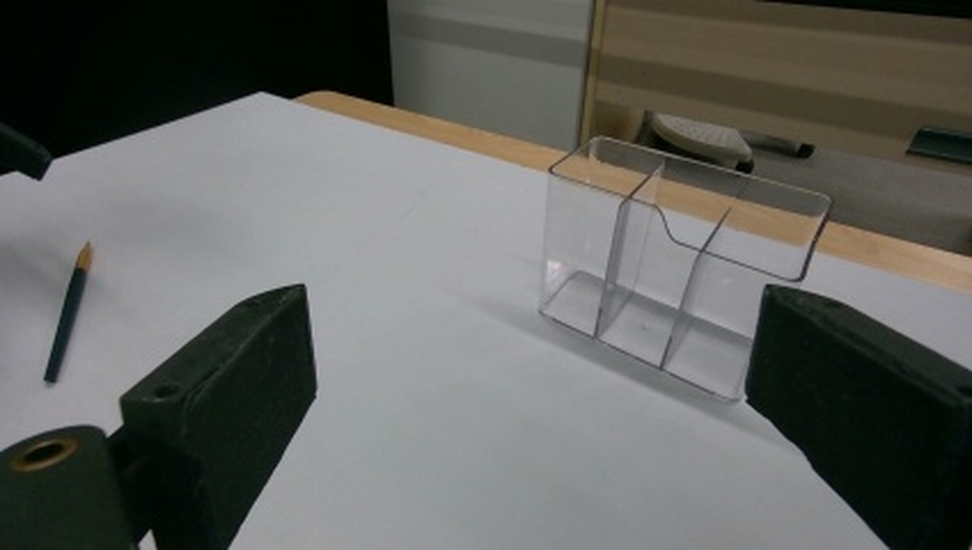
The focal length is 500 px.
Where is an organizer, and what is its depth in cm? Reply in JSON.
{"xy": [643, 255], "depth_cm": 24.9}
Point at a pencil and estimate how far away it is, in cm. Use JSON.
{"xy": [79, 278], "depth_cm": 34.1}
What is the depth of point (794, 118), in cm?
122.4
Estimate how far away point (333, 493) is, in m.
0.224
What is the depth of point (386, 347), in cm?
29.6
